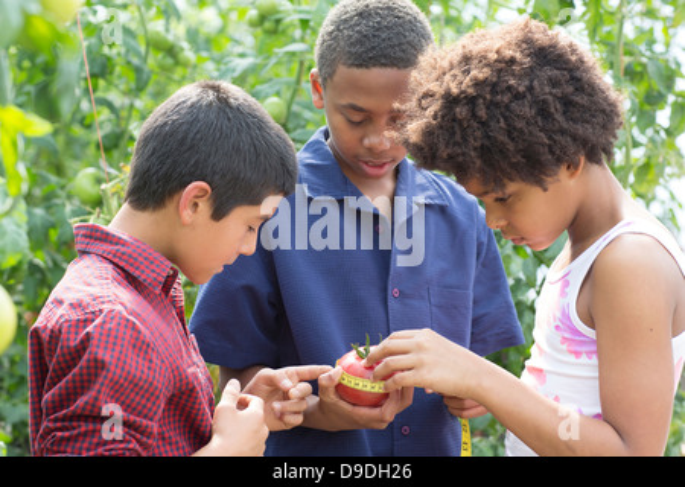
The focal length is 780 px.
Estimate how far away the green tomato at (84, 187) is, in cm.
295.9
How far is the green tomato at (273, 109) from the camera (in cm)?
287.9
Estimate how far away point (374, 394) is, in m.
1.703
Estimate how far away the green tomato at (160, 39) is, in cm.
350.8
